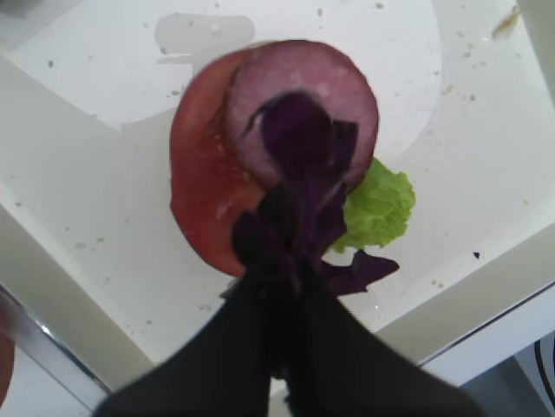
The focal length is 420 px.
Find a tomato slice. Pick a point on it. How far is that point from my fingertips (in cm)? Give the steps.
Where the fingertips would meet: pixel (282, 286), depth ≈ 12.1 cm
Tomato slice: pixel (212, 187), depth ≈ 16.3 cm
Forward = object depth - fingertip depth = 16.3 - 12.1 = 4.2 cm
Right of the fingertips ≈ -2.6 cm
Down from the fingertips ≈ -2.8 cm
Distance = sqrt(forward^2 + right^2 + down^2) = sqrt(4.2^2 + (-2.6)^2 + (-2.8)^2) = 5.7 cm
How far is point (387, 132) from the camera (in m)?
0.196
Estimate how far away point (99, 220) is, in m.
0.190
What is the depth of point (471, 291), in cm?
22.3
